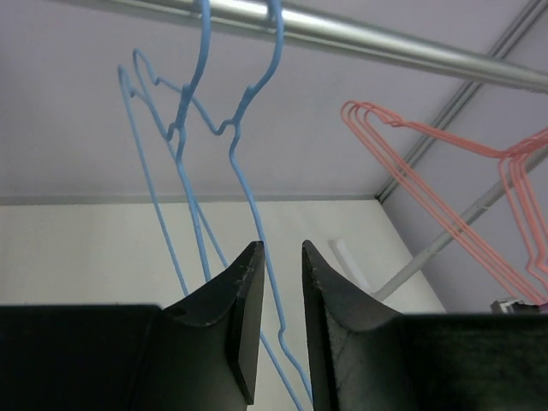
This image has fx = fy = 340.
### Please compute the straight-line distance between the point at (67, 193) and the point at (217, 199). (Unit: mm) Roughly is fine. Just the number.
340

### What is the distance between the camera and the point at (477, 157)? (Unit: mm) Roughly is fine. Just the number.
858

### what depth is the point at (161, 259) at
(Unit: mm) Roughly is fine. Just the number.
714

